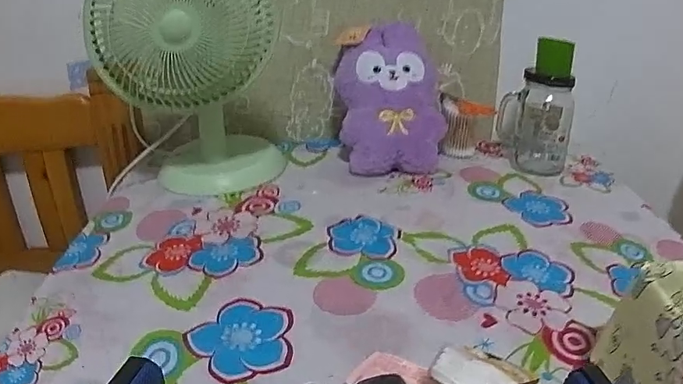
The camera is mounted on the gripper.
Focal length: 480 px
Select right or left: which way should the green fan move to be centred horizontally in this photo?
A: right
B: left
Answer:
A: right
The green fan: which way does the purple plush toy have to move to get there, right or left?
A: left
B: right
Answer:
A: left
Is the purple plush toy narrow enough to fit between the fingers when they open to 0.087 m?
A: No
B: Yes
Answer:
A: No
